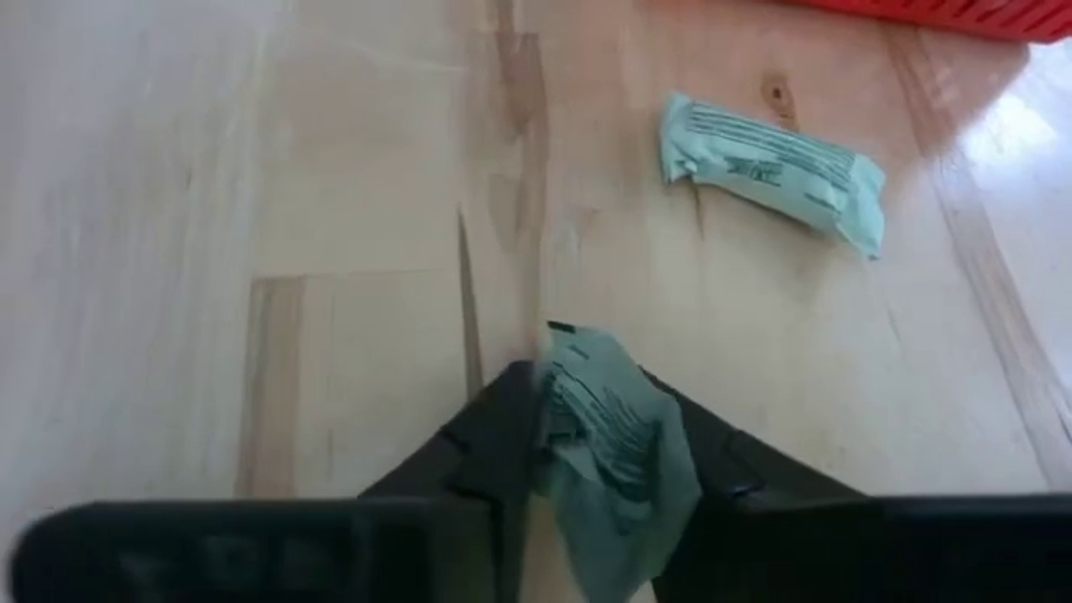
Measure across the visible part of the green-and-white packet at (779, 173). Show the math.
Real size ≈ 5.4 cm
Edges: (662, 130), (882, 212)
Size in pixels = √((882 − 662)² + (212 − 130)²) = 235 px
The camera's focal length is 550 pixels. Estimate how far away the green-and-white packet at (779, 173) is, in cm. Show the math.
Depth = focal length × real size / size in pixels = 550 × 5.4 / 235 = 12.6 cm
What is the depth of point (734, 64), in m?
0.142
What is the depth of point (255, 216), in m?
0.117
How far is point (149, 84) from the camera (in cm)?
12.4
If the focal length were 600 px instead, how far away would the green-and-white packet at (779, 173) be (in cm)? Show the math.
Depth = focal length × real size / size in pixels = 600 × 5.4 / 235 = 13.8 cm
